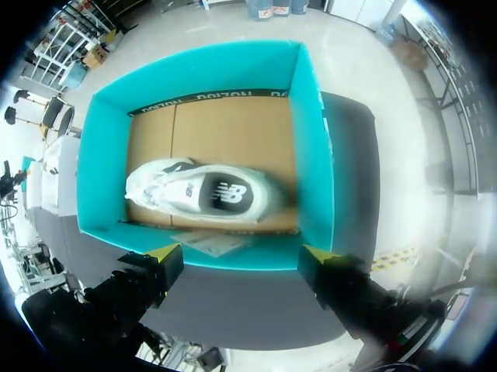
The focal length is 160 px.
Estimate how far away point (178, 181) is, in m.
0.23
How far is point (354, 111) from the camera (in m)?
0.28
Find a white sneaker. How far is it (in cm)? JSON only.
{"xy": [214, 193], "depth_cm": 25.4}
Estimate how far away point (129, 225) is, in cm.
30.4
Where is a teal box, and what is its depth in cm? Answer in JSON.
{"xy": [275, 65], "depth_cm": 20.3}
